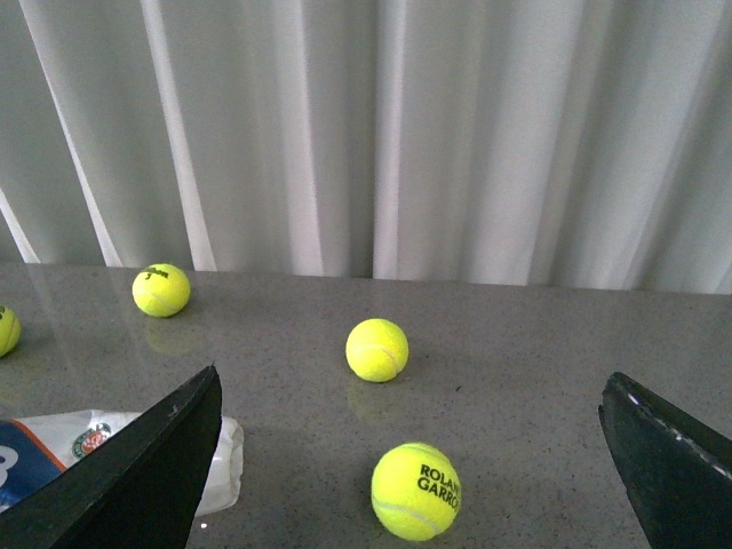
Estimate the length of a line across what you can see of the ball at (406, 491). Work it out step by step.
Physical size ≈ 6.4 cm
Opposite edges: (372, 491), (460, 491)
Size in pixels = 460 - 372 = 88 px
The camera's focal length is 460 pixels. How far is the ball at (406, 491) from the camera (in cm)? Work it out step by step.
Distance = focal length * physical size / size in pixels = 460 * 6.4 / 88 = 33.5 cm
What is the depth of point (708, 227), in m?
0.645
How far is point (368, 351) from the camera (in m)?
0.473
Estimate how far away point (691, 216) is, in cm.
65.2
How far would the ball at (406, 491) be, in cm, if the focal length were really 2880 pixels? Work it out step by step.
Distance = focal length * physical size / size in pixels = 2880 * 6.4 / 88 = 209.5 cm
